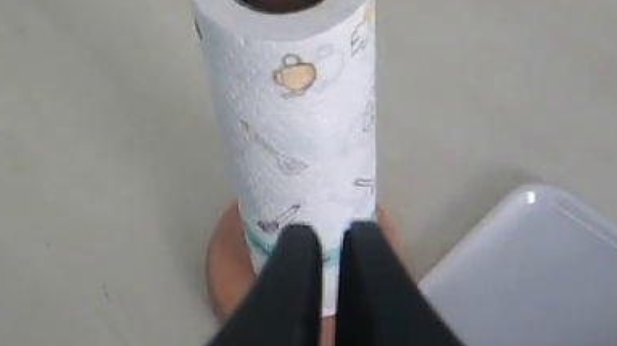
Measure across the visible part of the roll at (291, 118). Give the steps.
True span ≈ 7.2 cm
Edges: (216, 119), (374, 117)
Span in pixels = √((374 - 216)² + (119 - 117)²) = 158 px
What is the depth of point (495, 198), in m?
0.577
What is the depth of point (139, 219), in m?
0.568
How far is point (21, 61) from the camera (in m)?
0.678
